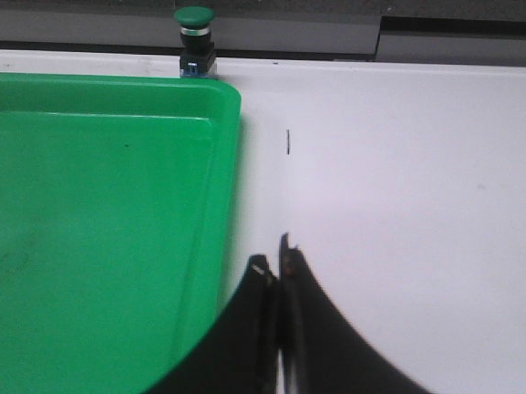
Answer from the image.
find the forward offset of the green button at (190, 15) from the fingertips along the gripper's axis About 0.344 m.
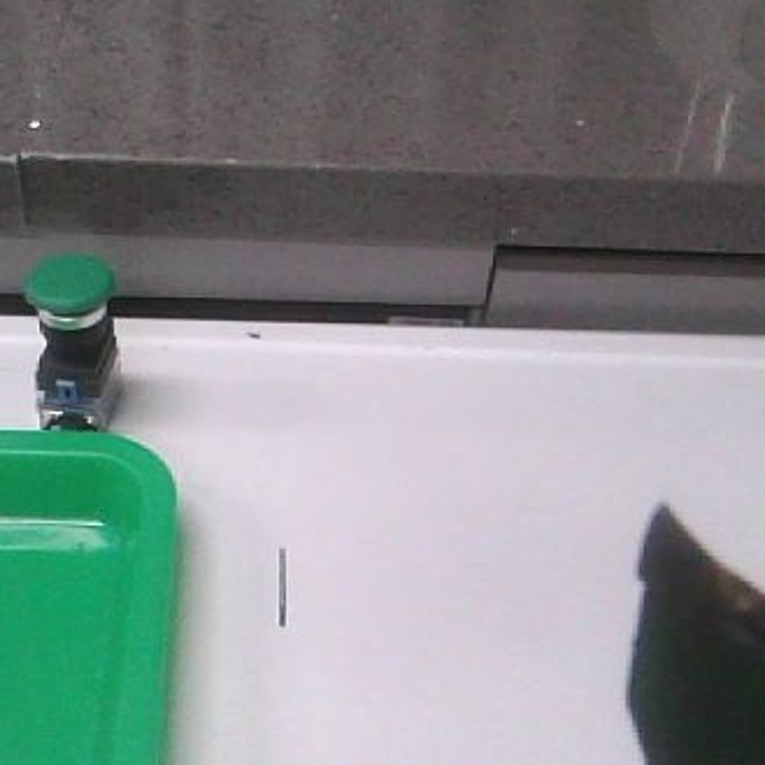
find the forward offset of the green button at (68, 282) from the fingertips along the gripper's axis About 0.358 m.
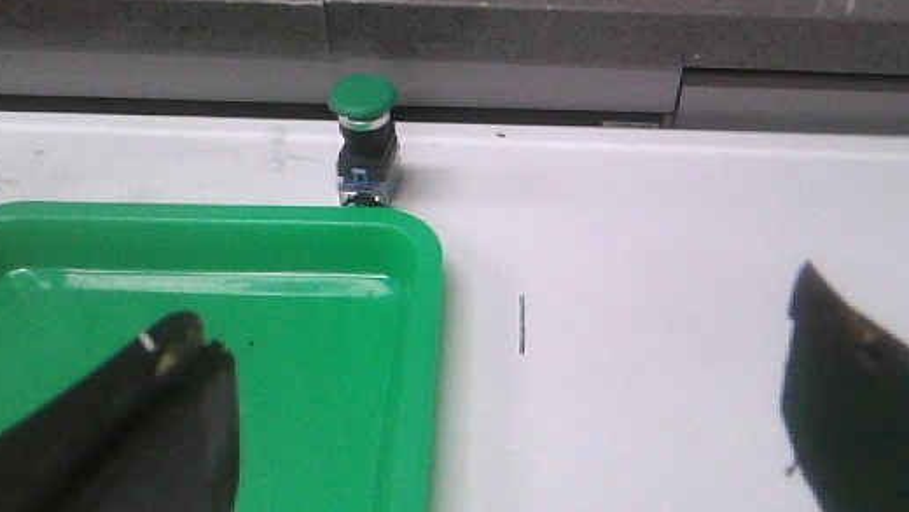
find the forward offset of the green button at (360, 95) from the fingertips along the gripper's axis About 0.358 m.
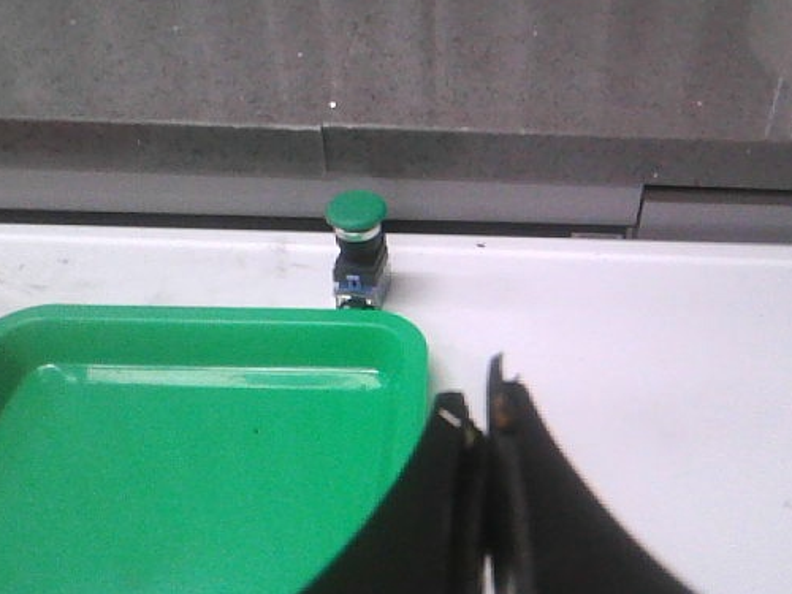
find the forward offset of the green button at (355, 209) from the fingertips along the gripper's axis About 0.360 m.
